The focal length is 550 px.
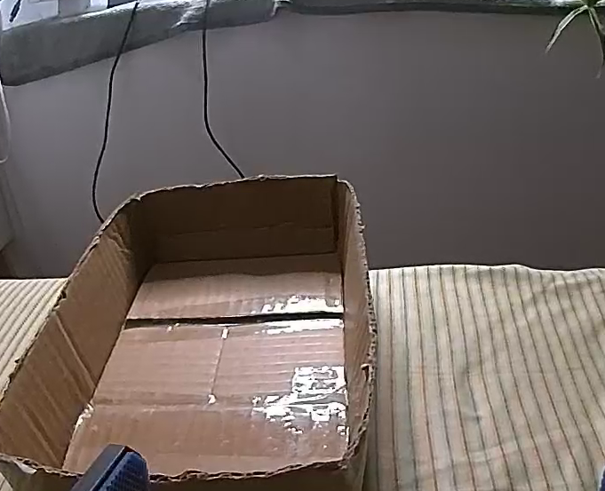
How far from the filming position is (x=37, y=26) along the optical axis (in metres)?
0.644

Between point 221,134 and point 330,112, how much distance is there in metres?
0.141

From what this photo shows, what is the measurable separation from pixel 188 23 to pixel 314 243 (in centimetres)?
36.6

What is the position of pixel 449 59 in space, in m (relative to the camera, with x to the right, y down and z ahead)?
(0.168, -0.223, 0.606)

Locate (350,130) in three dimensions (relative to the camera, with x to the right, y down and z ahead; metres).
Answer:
(0.057, -0.143, 0.664)

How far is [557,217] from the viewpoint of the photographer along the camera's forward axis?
0.682 m

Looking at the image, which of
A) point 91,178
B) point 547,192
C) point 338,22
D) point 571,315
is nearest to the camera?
point 571,315

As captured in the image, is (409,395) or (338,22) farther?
(338,22)

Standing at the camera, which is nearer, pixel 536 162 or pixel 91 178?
pixel 536 162

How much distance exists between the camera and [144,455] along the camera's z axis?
0.264 meters

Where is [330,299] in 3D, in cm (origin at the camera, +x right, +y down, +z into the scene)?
(1.9, 3.6, 36.6)

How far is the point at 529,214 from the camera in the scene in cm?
68.5

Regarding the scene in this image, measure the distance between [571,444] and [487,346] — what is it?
0.293ft

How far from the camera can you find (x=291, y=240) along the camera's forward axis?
0.419 metres

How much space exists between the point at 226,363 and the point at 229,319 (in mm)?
41

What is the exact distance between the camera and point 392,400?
0.953 ft

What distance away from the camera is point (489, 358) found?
0.310 m

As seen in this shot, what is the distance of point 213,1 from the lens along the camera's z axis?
1.990 feet

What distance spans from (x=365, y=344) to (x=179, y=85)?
50.9cm

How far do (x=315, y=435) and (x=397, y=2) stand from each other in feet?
1.650

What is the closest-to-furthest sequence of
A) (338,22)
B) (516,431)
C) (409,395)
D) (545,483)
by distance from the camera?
1. (545,483)
2. (516,431)
3. (409,395)
4. (338,22)

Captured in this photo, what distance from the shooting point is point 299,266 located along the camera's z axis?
403 millimetres

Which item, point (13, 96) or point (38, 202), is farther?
point (38, 202)
